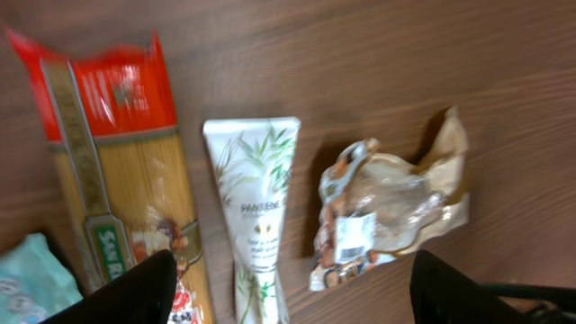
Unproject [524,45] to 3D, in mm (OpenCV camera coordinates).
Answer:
(278, -139, 342)

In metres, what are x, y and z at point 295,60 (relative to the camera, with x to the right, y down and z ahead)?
(0.005, -0.090, 0.258)

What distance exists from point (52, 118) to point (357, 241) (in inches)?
10.10

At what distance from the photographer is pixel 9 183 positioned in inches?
8.21

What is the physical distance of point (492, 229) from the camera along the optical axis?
0.392 meters

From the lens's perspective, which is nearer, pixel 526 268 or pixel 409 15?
pixel 409 15

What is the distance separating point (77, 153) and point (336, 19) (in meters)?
0.230

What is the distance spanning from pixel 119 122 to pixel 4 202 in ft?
0.360

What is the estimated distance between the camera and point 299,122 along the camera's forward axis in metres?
0.271

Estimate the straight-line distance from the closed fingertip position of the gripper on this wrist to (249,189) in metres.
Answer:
0.138

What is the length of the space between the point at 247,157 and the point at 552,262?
0.525 metres

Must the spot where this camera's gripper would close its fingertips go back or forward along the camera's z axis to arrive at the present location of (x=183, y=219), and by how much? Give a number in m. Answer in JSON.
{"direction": "forward", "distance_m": 0.132}

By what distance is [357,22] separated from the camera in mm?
269

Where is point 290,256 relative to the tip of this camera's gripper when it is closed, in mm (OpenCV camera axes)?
(2, 61, 202)

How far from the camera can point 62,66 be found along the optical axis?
0.178 meters

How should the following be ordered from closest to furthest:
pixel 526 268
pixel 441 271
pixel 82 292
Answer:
pixel 441 271 < pixel 82 292 < pixel 526 268

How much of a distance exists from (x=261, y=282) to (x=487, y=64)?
0.338 m

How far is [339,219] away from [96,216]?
0.626ft

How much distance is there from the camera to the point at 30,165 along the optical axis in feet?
0.690

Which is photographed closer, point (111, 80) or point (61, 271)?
point (111, 80)

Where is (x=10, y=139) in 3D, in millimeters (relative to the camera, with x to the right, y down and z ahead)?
(-196, -17, 204)

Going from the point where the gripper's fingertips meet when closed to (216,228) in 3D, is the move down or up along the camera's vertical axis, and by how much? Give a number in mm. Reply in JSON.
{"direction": "down", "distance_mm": 25}

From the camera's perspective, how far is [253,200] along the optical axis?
0.750 ft

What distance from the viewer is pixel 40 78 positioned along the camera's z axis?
7.07 inches

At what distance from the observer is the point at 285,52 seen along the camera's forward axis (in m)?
0.254

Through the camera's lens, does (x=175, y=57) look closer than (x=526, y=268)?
Yes

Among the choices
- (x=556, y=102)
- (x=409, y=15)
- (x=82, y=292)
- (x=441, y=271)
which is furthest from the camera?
(x=556, y=102)
